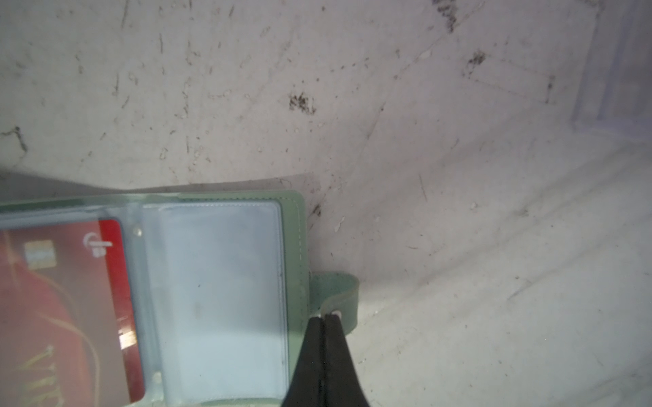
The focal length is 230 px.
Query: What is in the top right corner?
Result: It is part of a clear plastic object, possibly a box.
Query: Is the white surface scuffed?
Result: Yes, the white surface has dark scuffs and marks on it.
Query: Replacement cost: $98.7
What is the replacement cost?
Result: The replacement cost is $98.7.
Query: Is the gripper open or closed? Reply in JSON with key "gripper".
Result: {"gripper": "closed"}
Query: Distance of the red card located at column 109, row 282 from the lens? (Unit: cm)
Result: 10.9 cm
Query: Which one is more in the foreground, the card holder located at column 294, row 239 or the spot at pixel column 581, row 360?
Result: The card holder located at column 294, row 239
